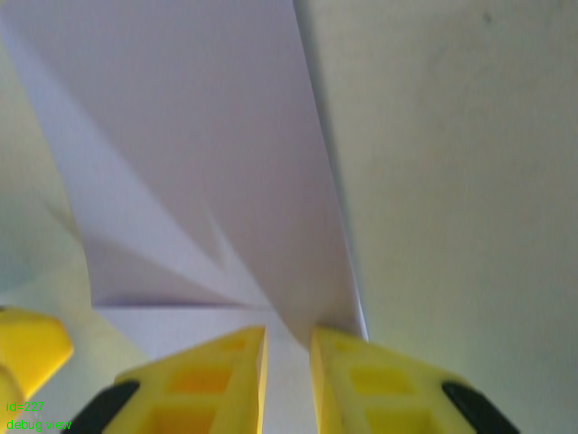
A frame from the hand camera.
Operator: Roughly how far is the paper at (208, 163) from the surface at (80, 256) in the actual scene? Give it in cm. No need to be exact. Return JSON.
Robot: {"estimate_cm": 8}
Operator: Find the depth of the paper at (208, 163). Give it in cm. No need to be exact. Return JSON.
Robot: {"estimate_cm": 9}
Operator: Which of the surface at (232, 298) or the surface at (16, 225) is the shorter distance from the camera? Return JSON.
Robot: {"estimate": "surface at (232, 298)"}
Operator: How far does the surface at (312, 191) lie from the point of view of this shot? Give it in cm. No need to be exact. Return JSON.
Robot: {"estimate_cm": 8}
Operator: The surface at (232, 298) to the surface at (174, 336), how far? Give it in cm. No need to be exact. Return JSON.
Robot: {"estimate_cm": 4}
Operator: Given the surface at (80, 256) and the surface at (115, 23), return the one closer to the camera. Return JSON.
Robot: {"estimate": "surface at (115, 23)"}
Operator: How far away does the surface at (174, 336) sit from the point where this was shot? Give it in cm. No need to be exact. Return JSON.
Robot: {"estimate_cm": 12}
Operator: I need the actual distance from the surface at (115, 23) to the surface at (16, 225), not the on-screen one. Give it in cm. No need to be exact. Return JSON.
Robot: {"estimate_cm": 11}
